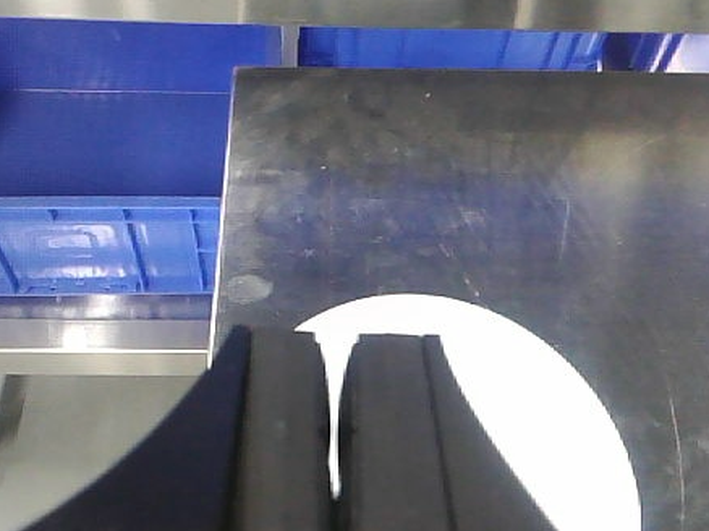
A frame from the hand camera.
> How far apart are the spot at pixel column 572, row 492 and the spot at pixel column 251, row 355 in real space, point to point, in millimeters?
295
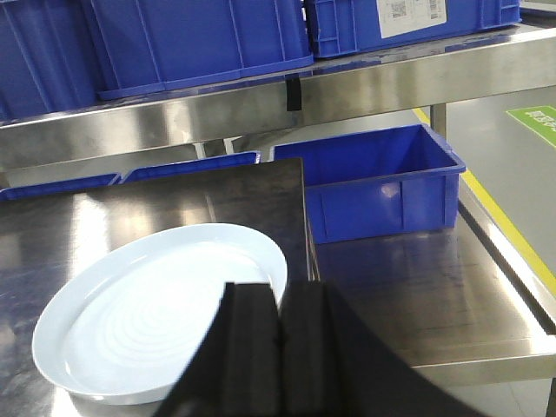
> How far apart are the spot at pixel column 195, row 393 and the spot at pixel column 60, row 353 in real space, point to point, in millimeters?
284
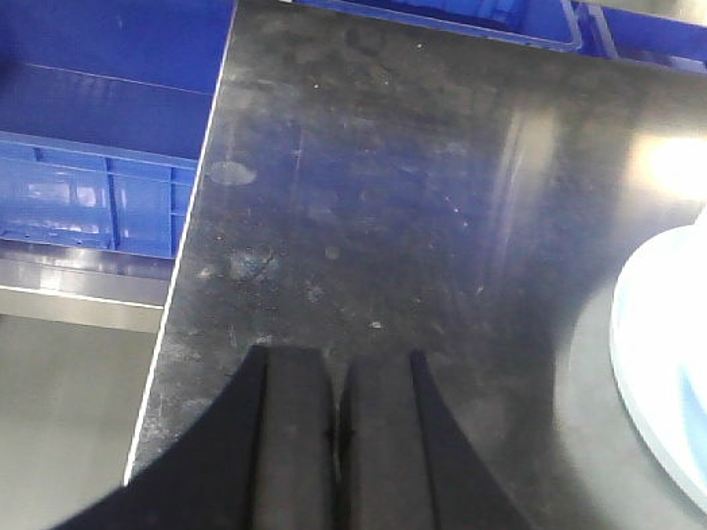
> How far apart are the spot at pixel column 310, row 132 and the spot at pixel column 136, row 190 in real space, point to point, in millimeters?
374
